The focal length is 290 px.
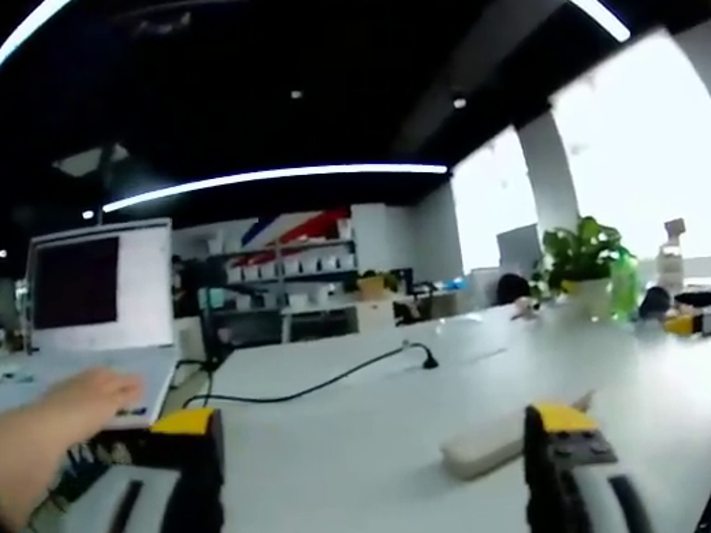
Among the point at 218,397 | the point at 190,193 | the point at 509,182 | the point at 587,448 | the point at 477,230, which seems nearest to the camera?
the point at 587,448

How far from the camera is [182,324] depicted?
118.66 inches

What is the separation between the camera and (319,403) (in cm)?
46.5

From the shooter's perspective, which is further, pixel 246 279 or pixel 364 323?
pixel 246 279

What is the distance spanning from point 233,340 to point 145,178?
3.081m

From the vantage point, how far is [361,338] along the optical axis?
104.1 centimetres

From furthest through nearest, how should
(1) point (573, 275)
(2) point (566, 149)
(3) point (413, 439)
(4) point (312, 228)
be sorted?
(4) point (312, 228) → (2) point (566, 149) → (1) point (573, 275) → (3) point (413, 439)

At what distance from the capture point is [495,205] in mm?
3362

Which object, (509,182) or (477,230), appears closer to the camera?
(509,182)

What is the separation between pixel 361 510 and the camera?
190mm

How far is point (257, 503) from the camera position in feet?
0.657

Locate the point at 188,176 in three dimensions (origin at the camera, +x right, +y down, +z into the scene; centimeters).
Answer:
(-248.2, -134.4, 356.1)

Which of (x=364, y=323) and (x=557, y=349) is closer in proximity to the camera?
(x=557, y=349)

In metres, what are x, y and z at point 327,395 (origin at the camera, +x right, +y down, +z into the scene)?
(-0.056, 0.244, 0.504)

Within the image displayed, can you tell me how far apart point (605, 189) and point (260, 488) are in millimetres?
2894

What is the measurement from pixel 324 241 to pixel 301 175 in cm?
123.0

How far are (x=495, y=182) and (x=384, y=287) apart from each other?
1.999m

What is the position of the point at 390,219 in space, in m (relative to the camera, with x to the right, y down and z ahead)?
(0.673, -0.925, 5.519)

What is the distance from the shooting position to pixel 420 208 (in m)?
5.347

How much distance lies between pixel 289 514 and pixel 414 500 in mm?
120

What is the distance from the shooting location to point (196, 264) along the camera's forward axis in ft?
11.243

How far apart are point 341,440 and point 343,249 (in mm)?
4865

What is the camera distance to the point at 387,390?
49.6 cm
